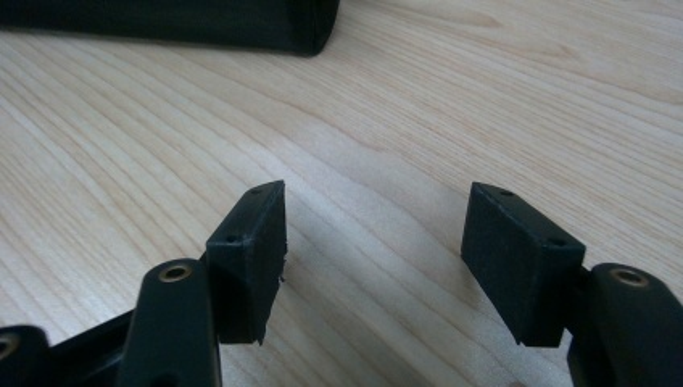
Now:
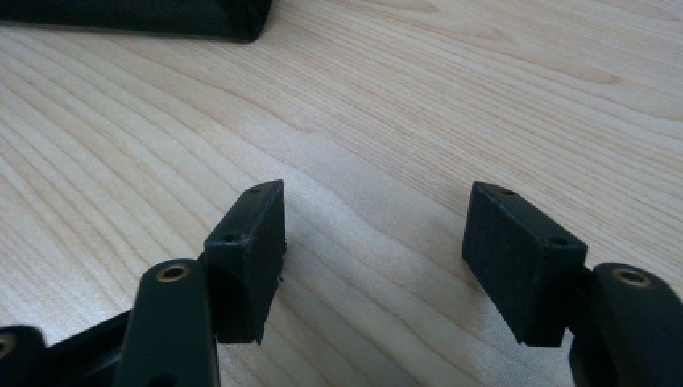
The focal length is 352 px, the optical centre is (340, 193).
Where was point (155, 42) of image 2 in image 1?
[220, 55]
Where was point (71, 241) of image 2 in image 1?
[153, 254]
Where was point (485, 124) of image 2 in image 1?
[557, 147]
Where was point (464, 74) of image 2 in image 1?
[532, 94]
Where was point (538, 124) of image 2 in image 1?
[613, 148]
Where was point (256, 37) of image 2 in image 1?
[319, 52]
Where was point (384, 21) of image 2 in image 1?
[446, 36]
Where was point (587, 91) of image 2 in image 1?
[664, 112]
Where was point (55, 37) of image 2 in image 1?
[124, 50]
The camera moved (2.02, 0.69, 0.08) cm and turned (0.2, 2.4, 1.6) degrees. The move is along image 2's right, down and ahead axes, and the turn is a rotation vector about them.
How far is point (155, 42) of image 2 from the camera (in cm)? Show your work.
In image 1: (220, 55)
Lens distortion: small
With the camera's turn undone = (220, 55) rotated by (-0.2, -2.4, -1.6) degrees = (200, 58)
Parallax in x = 200 − 155 = 45 px
Pixels from centre = 200 − 340 = -140 px
Depth = (focal length × move right − pixels from centre × move ahead) ÷ parallax = (352 × 2.02 − (-140) × 0.08) ÷ 45 = (711.04 − (-11.2)) ÷ 45 = 722.24 ÷ 45 = 16.0 cm
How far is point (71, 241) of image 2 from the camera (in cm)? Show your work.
In image 1: (153, 254)
Lens distortion: small
With the camera's turn undone = (153, 254) rotated by (-0.2, -2.4, -1.6) degrees = (135, 262)
Parallax in x = 135 − 71 = 64 px
Pixels from centre = 135 − 340 = -205 px
Depth = (focal length × move right − pixels from centre × move ahead) ÷ parallax = (352 × 2.02 − (-205) × 0.08) ÷ 64 = (711.04 − (-16.4)) ÷ 64 = 727.44 ÷ 64 = 11.4 cm
